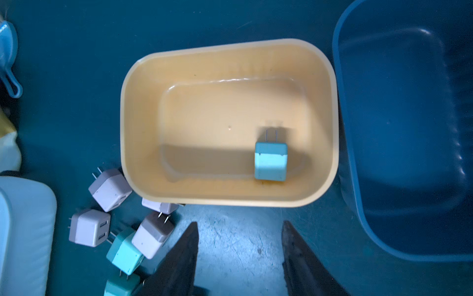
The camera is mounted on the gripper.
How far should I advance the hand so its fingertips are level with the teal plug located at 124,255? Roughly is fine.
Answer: 0.08 meters.
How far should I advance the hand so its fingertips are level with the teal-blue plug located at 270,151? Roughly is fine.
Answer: 0.12 meters.
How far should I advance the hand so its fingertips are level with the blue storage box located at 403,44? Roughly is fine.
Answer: 0.18 meters.
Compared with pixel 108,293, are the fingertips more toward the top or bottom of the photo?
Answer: Top.
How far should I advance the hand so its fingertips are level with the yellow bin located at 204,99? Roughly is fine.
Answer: 0.19 meters.
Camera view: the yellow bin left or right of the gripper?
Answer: Left.
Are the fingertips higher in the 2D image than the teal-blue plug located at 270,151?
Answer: No.
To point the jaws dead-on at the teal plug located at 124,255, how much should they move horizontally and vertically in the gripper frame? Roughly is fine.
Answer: Left: 0.17 meters / down: 0.16 meters.
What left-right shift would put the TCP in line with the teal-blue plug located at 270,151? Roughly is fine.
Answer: Right: 0.04 meters.
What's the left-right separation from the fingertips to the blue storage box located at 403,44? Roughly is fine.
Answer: Right: 0.21 meters.
